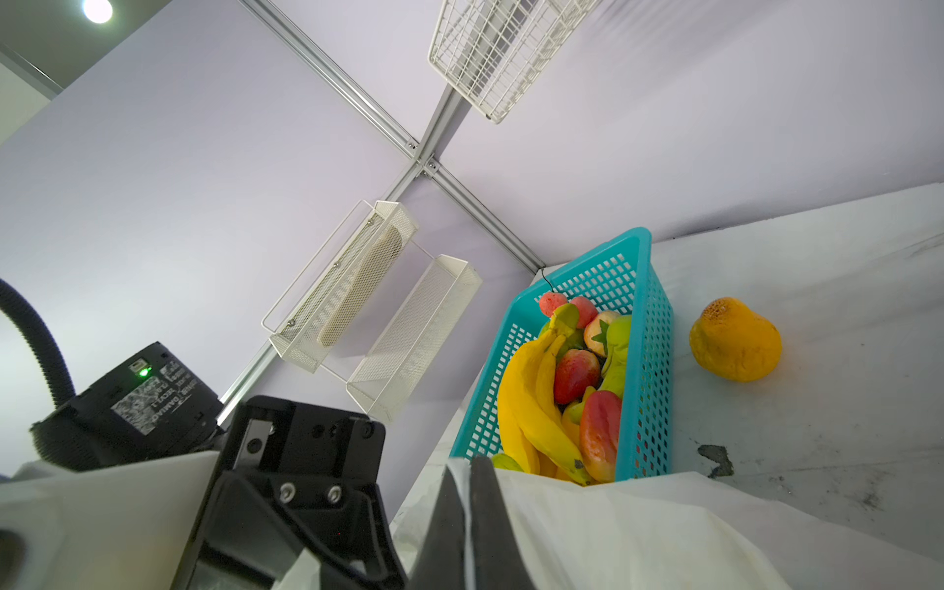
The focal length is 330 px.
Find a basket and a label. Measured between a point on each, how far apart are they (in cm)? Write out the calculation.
Basket: at (611, 275), depth ≈ 44.6 cm
Label: at (159, 396), depth ≈ 17.5 cm
Offset in the image plane ≈ 36.4 cm
Depth offset = 44.6 - 17.5 = 27.1 cm
Distance = sqrt(offset in the image plane^2 + depth offset^2) = sqrt(36.4^2 + 27.1^2) = 45.4 cm
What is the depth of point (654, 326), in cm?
35.4
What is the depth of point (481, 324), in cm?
82.4
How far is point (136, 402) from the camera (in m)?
0.167
